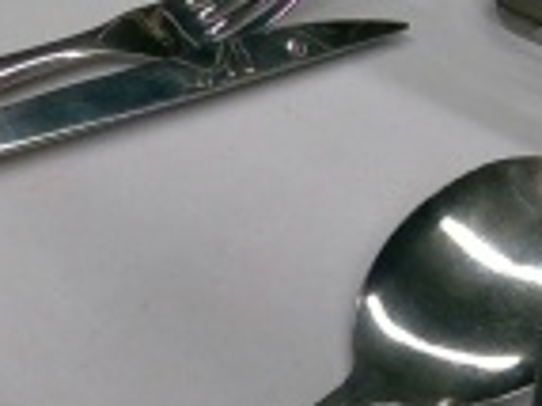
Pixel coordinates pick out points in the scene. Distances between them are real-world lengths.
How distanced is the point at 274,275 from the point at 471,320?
0.035 metres

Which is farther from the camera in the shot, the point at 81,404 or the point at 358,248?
the point at 358,248

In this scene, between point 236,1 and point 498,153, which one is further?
point 236,1

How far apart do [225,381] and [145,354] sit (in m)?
0.015

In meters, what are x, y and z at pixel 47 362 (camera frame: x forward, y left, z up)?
(0.139, 0.039, -0.028)

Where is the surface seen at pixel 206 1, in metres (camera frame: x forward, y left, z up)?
(0.201, 0.016, 0.047)

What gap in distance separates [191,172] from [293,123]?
26mm

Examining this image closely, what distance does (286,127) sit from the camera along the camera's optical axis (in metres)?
0.182

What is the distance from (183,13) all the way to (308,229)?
0.219 feet

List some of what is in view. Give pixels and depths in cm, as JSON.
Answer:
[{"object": "spoon", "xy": [490, 275], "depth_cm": 14.3}, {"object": "fork", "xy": [130, 28], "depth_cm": 19.4}]

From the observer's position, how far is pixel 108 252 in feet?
0.513

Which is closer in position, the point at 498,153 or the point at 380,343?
the point at 380,343

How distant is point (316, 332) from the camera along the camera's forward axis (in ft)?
0.488

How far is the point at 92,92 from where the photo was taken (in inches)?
6.98

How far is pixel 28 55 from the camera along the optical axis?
184 millimetres

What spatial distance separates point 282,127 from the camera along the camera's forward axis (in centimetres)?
18.2

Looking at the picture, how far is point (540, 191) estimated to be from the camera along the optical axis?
148 mm

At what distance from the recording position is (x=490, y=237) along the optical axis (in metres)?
0.145
